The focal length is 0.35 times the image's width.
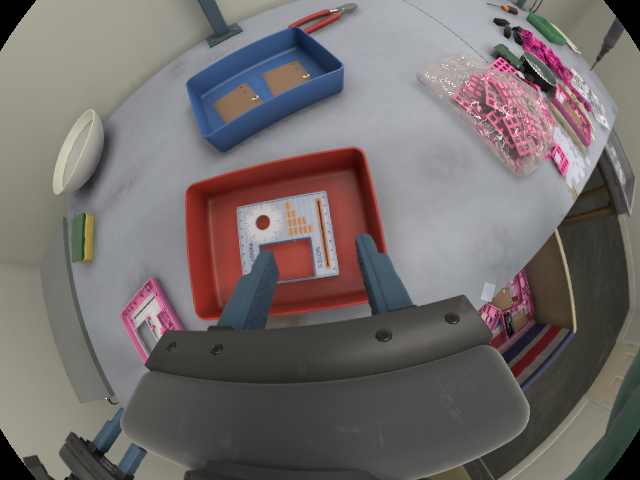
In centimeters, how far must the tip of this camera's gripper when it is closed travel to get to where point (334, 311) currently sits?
11.3

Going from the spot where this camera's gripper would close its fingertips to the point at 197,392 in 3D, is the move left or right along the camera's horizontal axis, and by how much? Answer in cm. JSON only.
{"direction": "left", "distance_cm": 3.0}

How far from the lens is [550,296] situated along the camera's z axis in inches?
15.27

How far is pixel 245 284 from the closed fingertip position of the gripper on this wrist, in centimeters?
5.5

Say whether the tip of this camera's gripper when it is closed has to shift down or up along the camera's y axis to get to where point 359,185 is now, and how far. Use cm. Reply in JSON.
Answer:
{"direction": "up", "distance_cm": 7.3}

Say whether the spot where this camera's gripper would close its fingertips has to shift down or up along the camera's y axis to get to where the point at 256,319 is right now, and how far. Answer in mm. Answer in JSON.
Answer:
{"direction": "down", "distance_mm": 28}

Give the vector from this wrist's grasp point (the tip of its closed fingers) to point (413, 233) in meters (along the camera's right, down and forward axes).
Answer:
(0.111, -0.018, 0.090)

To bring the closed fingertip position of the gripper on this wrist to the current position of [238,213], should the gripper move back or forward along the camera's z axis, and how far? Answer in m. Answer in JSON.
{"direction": "forward", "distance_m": 0.101}

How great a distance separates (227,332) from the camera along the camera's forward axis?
0.216 feet

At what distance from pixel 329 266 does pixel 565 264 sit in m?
0.618

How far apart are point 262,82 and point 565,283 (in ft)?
2.676

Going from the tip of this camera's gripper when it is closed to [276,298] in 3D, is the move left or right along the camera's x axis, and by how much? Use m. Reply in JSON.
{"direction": "left", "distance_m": 0.046}

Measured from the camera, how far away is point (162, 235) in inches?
10.56

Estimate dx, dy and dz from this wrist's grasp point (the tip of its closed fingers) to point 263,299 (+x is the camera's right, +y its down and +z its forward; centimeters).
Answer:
(-2.7, 2.2, -3.7)

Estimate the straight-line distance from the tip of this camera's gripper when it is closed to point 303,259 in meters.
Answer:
0.096

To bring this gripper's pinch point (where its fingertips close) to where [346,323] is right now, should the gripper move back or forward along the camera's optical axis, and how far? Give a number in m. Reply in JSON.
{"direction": "back", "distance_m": 0.090}

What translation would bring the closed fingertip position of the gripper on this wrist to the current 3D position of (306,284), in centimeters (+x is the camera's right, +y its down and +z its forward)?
(-1.2, 3.9, 9.0)

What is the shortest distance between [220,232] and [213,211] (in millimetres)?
30

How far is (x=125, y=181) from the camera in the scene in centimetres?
28.9

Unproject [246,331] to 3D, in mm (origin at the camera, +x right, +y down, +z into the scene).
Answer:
(-24, 29, 65)
